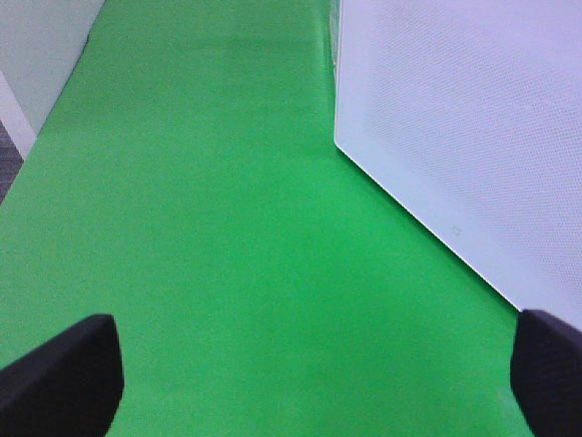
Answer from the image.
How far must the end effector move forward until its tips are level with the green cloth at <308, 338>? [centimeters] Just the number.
23.2
